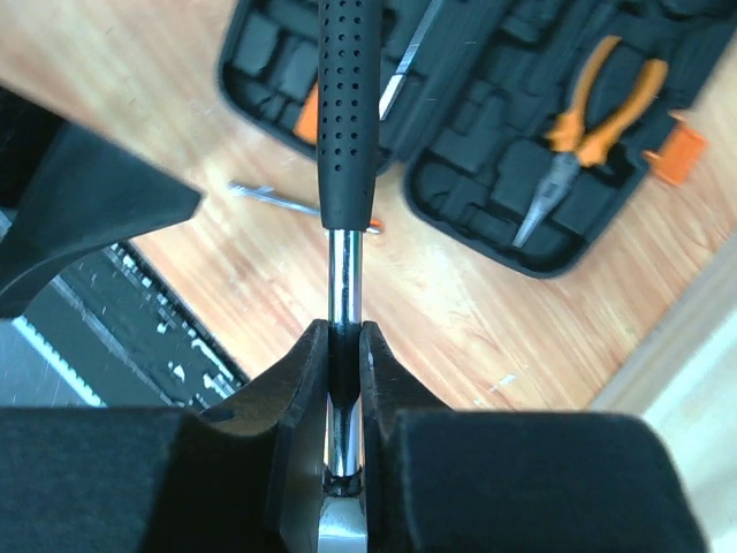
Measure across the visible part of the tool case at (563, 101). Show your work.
Actual size ~ 17.1 cm
Endpoints: (430, 27), (651, 151)
Apparent size = sqrt((651 - 430)**2 + (151 - 27)**2) = 253 px
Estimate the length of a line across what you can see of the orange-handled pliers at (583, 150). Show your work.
Actual size ~ 4.3 cm
Endpoints: (549, 131), (605, 162)
Apparent size = sqrt((605 - 549)**2 + (162 - 131)**2) = 64 px
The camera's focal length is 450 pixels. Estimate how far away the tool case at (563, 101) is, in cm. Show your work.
Depth = focal length * actual size / apparent size = 450 * 17.1 / 253 = 30.4 cm
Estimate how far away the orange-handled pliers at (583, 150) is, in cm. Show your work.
Depth = focal length * actual size / apparent size = 450 * 4.3 / 64 = 30.2 cm
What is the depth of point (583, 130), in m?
0.309
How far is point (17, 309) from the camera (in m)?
0.211
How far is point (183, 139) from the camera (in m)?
0.357
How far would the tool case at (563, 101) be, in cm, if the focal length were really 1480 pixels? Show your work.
Depth = focal length * actual size / apparent size = 1480 * 17.1 / 253 = 100.0 cm
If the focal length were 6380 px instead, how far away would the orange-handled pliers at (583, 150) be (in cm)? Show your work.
Depth = focal length * actual size / apparent size = 6380 * 4.3 / 64 = 428.7 cm
